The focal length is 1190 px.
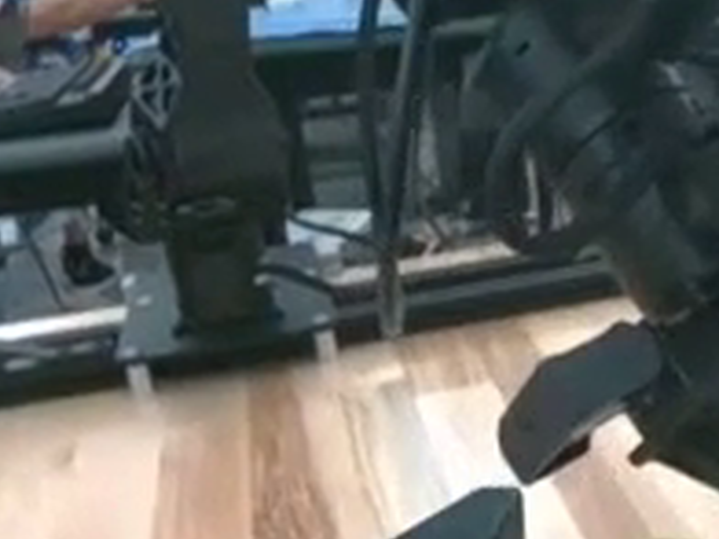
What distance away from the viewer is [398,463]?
58.7cm

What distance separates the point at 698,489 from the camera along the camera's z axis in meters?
0.503

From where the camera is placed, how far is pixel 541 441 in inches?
13.36

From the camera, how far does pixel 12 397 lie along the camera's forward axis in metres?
0.759

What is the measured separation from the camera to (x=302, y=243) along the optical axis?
884 mm

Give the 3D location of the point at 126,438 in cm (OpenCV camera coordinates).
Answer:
(-11.7, 9.0, 67.9)

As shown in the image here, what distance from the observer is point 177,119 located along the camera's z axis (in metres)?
0.693

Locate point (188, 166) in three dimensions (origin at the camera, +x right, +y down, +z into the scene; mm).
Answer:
(-88, -56, 705)

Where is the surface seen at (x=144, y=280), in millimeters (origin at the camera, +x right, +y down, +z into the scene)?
(-136, 9, 862)

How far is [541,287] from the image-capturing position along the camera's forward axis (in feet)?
2.578

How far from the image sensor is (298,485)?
58.4 cm

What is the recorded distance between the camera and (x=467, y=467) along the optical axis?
57.2 cm
